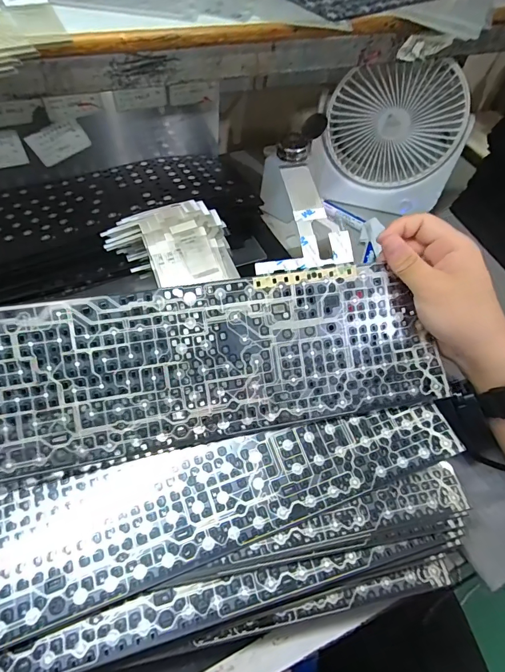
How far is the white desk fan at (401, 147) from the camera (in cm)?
50.3
